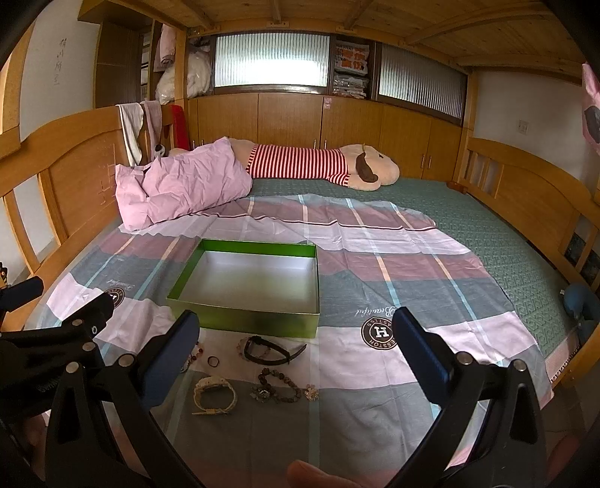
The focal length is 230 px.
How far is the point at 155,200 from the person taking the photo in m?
0.683

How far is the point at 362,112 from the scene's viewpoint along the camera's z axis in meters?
1.205

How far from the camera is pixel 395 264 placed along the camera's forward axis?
59.3 centimetres

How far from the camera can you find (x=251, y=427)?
0.250 meters

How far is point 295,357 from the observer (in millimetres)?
361

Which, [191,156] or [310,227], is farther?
[191,156]

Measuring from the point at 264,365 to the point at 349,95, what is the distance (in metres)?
1.640

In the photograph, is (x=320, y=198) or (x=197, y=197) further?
(x=320, y=198)

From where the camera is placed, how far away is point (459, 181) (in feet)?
4.471

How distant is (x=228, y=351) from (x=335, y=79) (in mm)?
1655

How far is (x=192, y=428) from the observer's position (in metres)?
0.231

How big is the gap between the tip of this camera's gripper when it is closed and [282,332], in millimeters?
285

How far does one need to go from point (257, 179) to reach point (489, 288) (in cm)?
111.1

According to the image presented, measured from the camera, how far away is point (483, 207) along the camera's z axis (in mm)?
1100

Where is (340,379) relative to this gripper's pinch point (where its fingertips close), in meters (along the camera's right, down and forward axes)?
(0.071, 0.183, 0.197)

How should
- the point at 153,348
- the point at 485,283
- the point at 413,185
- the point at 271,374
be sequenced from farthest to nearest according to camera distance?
the point at 413,185
the point at 485,283
the point at 271,374
the point at 153,348

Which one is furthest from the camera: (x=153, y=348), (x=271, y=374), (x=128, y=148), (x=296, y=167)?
(x=296, y=167)

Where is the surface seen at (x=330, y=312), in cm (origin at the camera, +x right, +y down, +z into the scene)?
(6.9, 13.8, 45.1)

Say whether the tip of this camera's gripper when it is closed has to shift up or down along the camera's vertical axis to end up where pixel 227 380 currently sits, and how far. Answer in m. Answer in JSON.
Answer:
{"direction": "down", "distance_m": 0.166}

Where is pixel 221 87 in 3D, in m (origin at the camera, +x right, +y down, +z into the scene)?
(-0.470, -0.982, 1.149)

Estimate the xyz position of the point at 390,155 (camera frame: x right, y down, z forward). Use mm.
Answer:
(615, -583, 1350)

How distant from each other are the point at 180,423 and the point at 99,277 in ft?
1.545

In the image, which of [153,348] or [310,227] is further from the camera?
[310,227]

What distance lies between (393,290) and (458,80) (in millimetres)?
1720

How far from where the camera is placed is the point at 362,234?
721mm

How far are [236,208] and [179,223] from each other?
22.4 cm

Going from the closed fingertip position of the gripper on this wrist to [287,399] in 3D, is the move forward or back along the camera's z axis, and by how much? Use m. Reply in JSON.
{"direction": "forward", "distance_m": 0.166}
